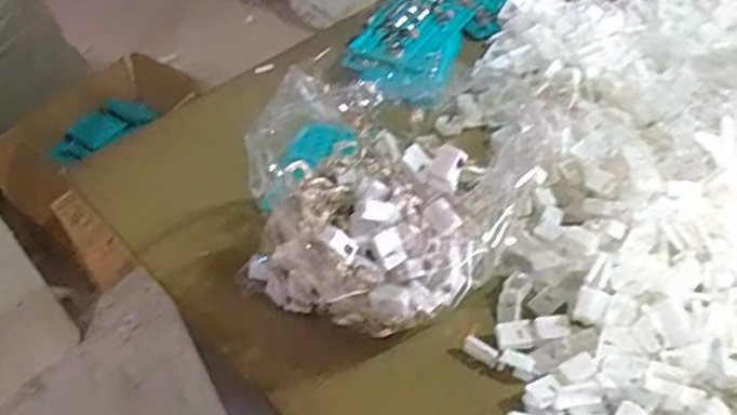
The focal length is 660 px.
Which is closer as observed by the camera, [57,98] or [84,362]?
[84,362]

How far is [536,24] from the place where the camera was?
75.0 cm

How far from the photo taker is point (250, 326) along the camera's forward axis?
0.552m

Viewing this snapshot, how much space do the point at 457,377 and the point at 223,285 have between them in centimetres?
21.8

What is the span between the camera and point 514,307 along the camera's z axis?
0.530m

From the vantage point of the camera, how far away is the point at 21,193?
1.390 metres

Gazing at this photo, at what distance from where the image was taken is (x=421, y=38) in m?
0.734

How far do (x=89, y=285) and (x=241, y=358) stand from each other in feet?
3.400

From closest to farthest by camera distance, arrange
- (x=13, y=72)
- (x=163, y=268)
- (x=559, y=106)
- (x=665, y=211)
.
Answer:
(x=665, y=211) → (x=163, y=268) → (x=559, y=106) → (x=13, y=72)

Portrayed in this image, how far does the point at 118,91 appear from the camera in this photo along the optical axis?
63.52 inches

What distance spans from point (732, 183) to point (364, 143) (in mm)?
298

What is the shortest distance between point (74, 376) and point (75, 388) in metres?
0.046

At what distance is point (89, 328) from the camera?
1.400 metres

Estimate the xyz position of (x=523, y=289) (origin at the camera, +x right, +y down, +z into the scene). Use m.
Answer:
(0.130, 0.068, 0.551)

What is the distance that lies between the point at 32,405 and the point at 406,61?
3.304ft

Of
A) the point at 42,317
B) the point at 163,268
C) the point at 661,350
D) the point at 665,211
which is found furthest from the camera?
the point at 42,317

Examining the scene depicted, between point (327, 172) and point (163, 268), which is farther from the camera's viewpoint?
point (163, 268)

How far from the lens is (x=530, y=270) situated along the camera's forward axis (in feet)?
1.781

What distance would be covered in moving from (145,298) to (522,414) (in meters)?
1.115

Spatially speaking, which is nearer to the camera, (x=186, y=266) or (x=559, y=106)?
(x=186, y=266)

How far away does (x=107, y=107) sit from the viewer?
4.798 ft

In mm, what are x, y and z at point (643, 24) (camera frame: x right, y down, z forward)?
(307, -205, 735)

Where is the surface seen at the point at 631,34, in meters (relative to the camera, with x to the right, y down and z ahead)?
(0.290, -0.191, 0.726)
